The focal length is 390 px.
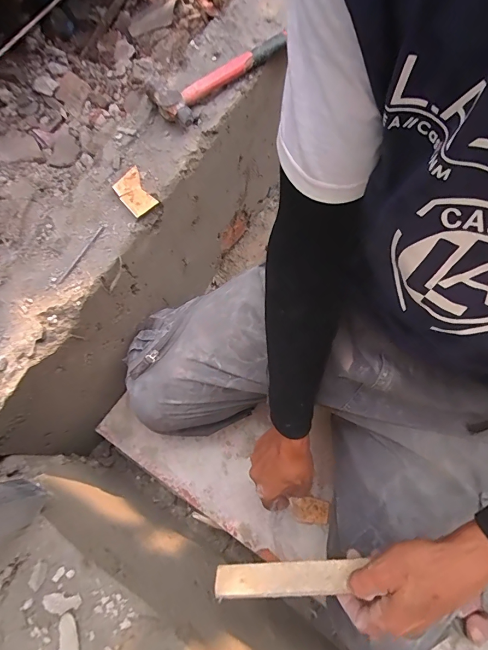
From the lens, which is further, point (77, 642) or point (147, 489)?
point (147, 489)

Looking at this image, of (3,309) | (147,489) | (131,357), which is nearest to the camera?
(3,309)

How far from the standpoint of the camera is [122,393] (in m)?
0.660

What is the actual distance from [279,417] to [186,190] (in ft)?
1.131

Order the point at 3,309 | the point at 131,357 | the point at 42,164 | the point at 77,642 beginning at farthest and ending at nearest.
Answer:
the point at 42,164 > the point at 131,357 > the point at 3,309 > the point at 77,642

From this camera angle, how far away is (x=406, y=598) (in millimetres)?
342

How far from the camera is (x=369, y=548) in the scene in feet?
1.544

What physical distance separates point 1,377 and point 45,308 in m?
0.091

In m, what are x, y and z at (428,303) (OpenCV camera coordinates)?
(0.157, -0.019, 0.324)

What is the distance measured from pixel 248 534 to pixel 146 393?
0.265 m

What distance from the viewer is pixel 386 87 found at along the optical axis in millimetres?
218

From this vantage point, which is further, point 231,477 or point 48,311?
point 231,477

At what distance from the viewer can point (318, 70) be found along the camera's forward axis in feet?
0.787

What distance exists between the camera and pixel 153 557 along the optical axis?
0.491m

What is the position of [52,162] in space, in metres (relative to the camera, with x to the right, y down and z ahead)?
(-0.448, -0.381, 0.904)

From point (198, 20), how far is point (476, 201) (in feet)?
3.514

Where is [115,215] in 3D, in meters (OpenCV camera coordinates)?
(-0.172, -0.148, 0.519)

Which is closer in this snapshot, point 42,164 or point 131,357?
point 131,357

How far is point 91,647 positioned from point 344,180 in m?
0.478

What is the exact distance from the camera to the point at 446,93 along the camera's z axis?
202mm

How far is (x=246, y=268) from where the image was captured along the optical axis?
2.608 feet

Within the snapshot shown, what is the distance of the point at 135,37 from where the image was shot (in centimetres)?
96.0

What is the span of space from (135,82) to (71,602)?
3.469 feet
